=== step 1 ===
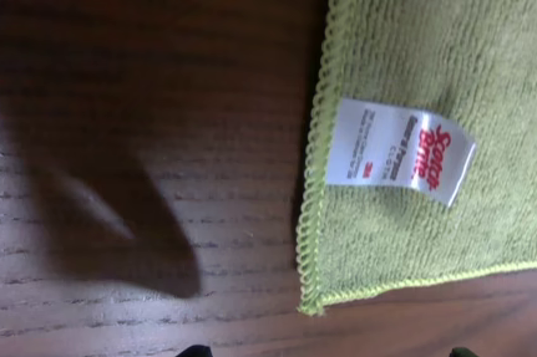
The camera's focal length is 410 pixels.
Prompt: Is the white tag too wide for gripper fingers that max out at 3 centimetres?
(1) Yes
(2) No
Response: 2

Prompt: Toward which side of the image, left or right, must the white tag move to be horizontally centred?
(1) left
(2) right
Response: 1

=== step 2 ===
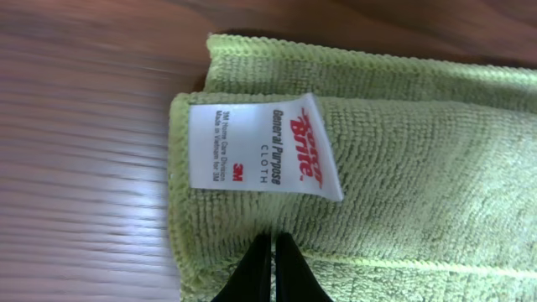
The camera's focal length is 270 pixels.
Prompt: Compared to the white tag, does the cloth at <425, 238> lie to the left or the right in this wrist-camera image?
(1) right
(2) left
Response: 1

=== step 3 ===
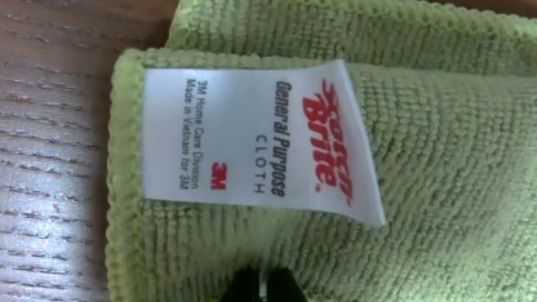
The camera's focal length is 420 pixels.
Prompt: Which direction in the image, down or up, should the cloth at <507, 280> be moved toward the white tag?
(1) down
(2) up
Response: 2

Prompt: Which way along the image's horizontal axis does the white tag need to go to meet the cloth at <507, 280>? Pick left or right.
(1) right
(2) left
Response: 1

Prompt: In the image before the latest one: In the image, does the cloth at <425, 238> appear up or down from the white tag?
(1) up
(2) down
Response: 2

